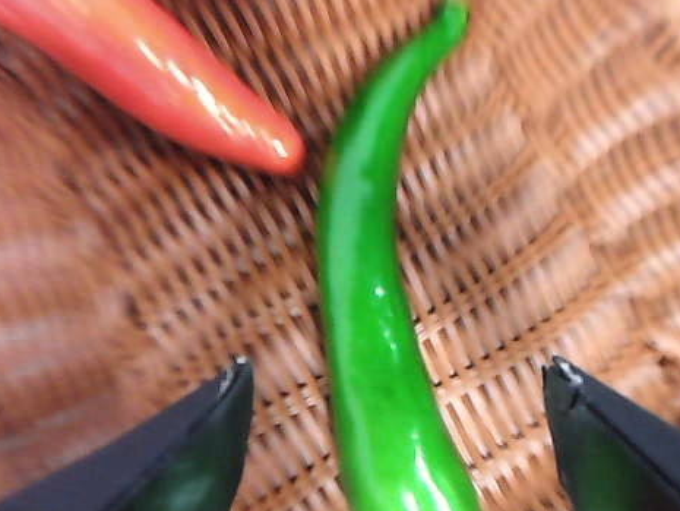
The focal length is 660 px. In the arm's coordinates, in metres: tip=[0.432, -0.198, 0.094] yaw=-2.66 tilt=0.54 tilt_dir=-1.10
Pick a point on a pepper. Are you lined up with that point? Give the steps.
Pepper: pixel (383, 394)
Spot straight below the gripper: (404, 398)
Error right in the image ≈ -0.005 m
Error up in the image ≈ 0.001 m
Image right, in the arm's axes = (cos(yaw), sin(yaw)) = (cos(-2.66), sin(-2.66)) = (-0.886, -0.463)
Image up, in the arm's axes = (-sin(yaw), cos(yaw)) = (0.463, -0.886)
Move = error right * image right + error up * image up = -0.005 * (-0.886, -0.463) + 0.001 * (0.463, -0.886) = (0.005, 0.001) m
Target = tip + move = (0.432, -0.198) + (0.005, 0.001) = (0.437, -0.197) m
Length of the move = sqrt(0.005^2 + 0.001^2) = 0.005 m
Lined up (within 0.02 m)? 0.005 < 0.02, so yes
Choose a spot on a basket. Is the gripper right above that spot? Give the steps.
Basket: pixel (625, 262)
Spot straight below the gripper: (404, 398)
Error right in the image ≈ 0.064 m
Error up in the image ≈ 0.038 m
Image right, in the arm's axes = (cos(yaw), sin(yaw)) = (cos(-2.66), sin(-2.66)) = (-0.886, -0.463)
Image up, in the arm's axes = (-sin(yaw), cos(yaw)) = (0.463, -0.886)
Move = error right * image right + error up * image up = 0.064 * (-0.886, -0.463) + 0.038 * (0.463, -0.886) = (-0.039, -0.063) m
Target = tip + move = (0.432, -0.198) + (-0.039, -0.063) = (0.393, -0.261) m
Length of the move = sqrt((-0.039)^2 + (-0.063)^2) = 0.074 m
Lined up (within 0.02 m)? 0.074 >= 0.02, so no
